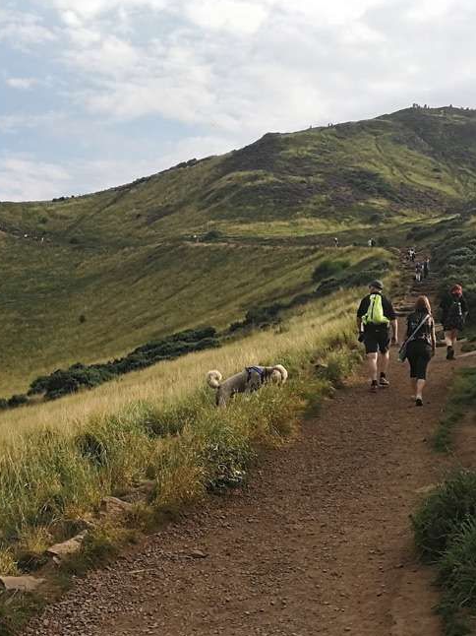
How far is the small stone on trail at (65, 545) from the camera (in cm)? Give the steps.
Edge pixels: (46, 552), (86, 534)
Real size ≈ 38.4 cm
Size in pixels = sqrt((86 - 46)^2 + (552 - 534)^2) = 44 px
Focal length ≈ 660 px
Distance = focal length * real size / size in pixels = 660 * 38.4 / 44 = 576.0 cm
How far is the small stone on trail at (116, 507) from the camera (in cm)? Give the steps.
Edge pixels: (100, 507), (133, 507)
Real size ≈ 32.1 cm
Size in pixels = 133 - 100 = 33 px
Distance = focal length * real size / size in pixels = 660 * 32.1 / 33 = 642.0 cm
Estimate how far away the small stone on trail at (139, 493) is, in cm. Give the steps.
Edge pixels: (121, 496), (156, 488)
Real size ≈ 37.3 cm
Size in pixels = sqrt((156 - 121)^2 + (496 - 488)^2) = 36 px
Distance = focal length * real size / size in pixels = 660 * 37.3 / 36 = 683.8 cm
